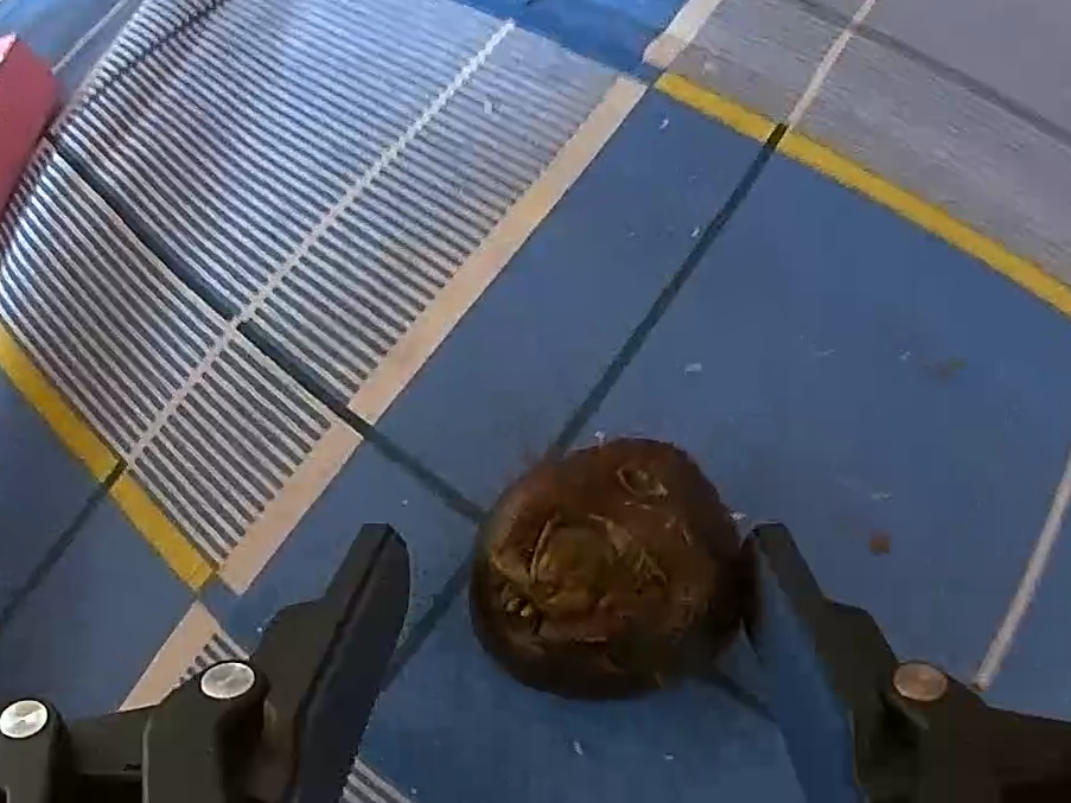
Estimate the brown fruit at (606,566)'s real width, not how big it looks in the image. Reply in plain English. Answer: Just about 4.5 centimetres.
